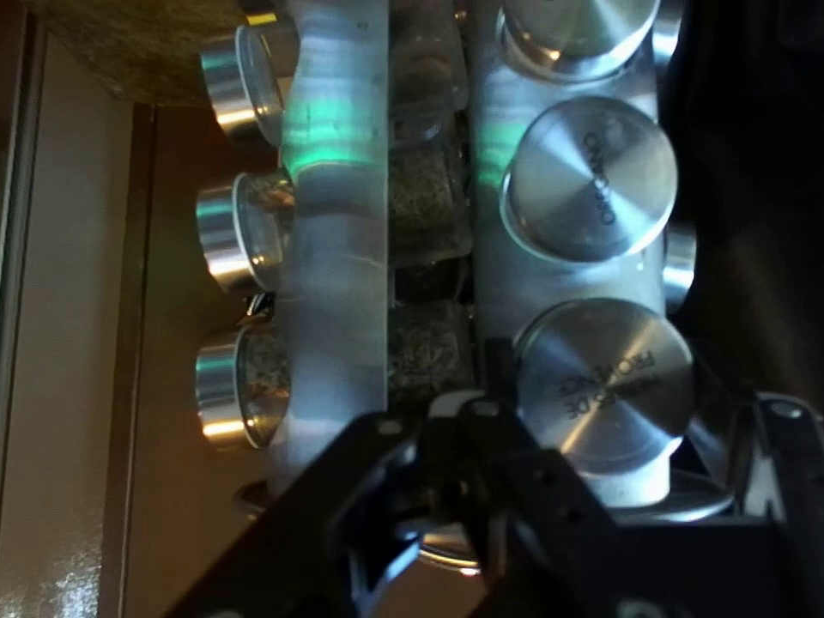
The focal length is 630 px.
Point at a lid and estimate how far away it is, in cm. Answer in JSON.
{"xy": [590, 177], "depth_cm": 16.8}
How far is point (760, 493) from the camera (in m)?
0.109
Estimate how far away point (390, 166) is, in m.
0.215
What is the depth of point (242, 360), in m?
0.209
